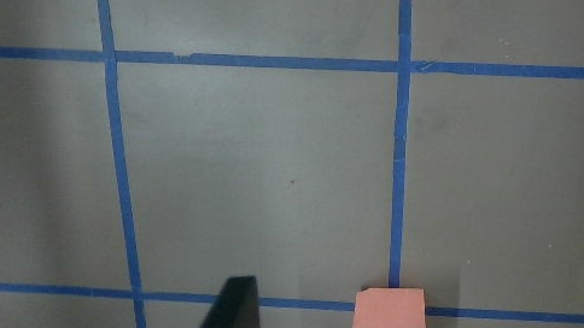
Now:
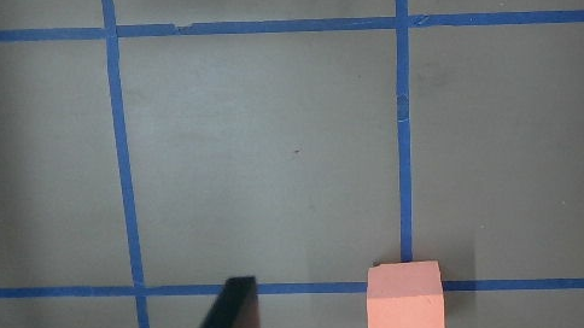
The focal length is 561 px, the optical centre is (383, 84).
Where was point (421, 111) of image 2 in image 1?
[417, 153]
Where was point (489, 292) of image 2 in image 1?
[470, 319]
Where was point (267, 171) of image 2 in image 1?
[262, 198]
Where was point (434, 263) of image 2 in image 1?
[420, 292]
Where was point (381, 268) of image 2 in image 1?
[369, 293]
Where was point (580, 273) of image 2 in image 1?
[559, 309]
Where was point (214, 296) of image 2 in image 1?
[207, 302]
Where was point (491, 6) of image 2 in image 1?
[496, 58]
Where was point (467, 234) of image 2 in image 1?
[454, 268]
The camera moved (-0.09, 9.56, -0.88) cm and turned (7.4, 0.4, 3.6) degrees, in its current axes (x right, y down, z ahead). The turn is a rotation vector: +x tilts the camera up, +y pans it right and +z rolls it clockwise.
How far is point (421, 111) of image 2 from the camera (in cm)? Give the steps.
Match in image 1: (417, 153)
Lens distortion: small
Corrected for the turn = (417, 153) rotated by (-7.4, -0.4, -3.6) degrees = (421, 226)
Shift in y = 226 - 111 = 115 px
Pixels from centre = 226 - 84 = 142 px
Depth = (focal length * move down - pixels from centre * move ahead) / shift = (561 * 9.56 - 142 * (-0.88)) / 115 = (5363.16 - (-124.96)) / 115 = 5488.12 / 115 = 47.7 cm
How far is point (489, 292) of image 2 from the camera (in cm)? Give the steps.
Match in image 1: (470, 319)
Lens distortion: small
Corrected for the turn = (470, 319) rotated by (-7.4, -0.4, -3.6) degrees = (489, 403)
Shift in y = 403 - 292 = 111 px
Pixels from centre = 403 - 84 = 319 px
Depth = (focal length * move down - pixels from centre * move ahead) / shift = (561 * 9.56 - 319 * (-0.88)) / 111 = (5363.16 - (-280.72)) / 111 = 5643.88 / 111 = 50.8 cm
